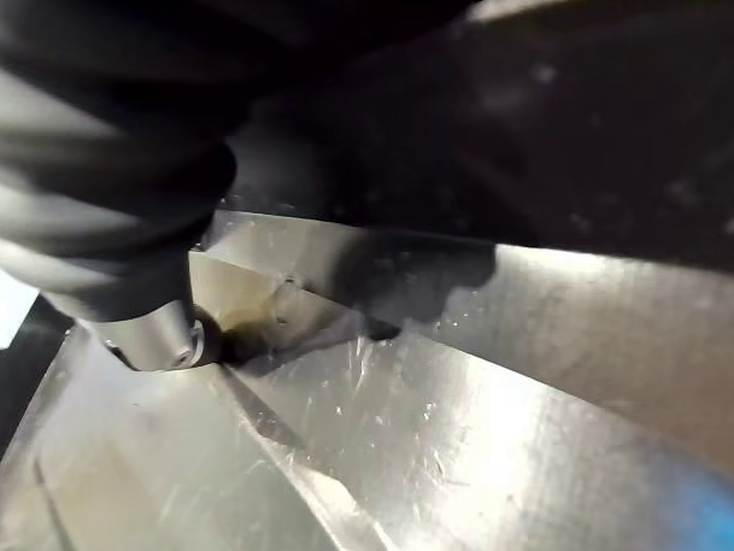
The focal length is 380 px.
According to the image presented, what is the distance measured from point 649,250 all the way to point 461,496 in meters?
0.051

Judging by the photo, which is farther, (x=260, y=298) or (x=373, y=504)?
(x=260, y=298)

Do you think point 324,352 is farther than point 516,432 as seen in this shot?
Yes

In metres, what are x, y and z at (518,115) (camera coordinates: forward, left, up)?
(0.057, -0.022, 0.023)

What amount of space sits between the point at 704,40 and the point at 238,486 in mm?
116

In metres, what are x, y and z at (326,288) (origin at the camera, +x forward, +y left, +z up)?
(0.101, 0.011, -0.004)

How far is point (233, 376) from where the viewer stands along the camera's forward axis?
11.1 cm

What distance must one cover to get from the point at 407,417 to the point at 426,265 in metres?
0.033

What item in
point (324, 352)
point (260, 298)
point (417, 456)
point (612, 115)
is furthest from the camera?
point (260, 298)

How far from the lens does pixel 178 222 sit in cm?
6.0

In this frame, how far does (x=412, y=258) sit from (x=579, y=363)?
40 millimetres

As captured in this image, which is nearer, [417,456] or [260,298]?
[417,456]

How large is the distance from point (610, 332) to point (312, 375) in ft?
0.206

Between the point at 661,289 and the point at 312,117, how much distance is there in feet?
0.216

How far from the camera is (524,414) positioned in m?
0.064

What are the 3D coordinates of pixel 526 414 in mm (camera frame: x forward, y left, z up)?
(64, -27, -23)

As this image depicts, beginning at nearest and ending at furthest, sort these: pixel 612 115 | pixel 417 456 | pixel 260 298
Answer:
pixel 612 115 → pixel 417 456 → pixel 260 298

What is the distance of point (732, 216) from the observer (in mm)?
56

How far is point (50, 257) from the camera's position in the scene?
2.14 inches

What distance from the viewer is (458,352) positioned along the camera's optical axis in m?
0.075

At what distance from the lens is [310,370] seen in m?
0.094

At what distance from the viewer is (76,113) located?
42 mm

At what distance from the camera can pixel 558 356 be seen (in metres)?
0.065
